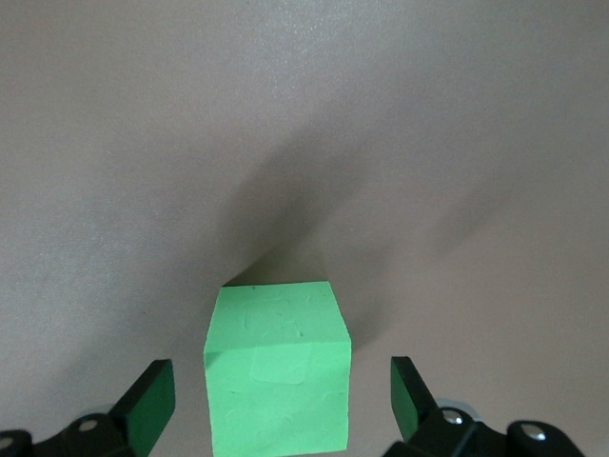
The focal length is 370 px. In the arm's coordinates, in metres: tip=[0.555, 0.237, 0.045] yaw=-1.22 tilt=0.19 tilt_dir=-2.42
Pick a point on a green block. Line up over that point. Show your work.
Green block: at (278, 372)
Where the gripper would land: (282, 364)
Gap right in the image ≈ -0.002 m
Gap up in the image ≈ 0.006 m (measured parallel to the ground, though from here the point appears below the landing spot)
Image right, in the arm's axes = (cos(yaw), sin(yaw)) = (cos(-1.22), sin(-1.22)) = (0.344, -0.939)
Image up, in the arm's axes = (-sin(yaw), cos(yaw)) = (0.939, 0.344)
Move = gap right × image right + gap up × image up = -0.002 × (0.344, -0.939) + 0.006 × (0.939, 0.344) = (0.005, 0.004) m
Goal = tip + move = (0.555, 0.237) + (0.005, 0.004) = (0.560, 0.241) m
Length of the move = √(0.005² + 0.004²) = 0.006 m
Lined up before moving (within 0.02 m)? 0.006 < 0.02, so yes
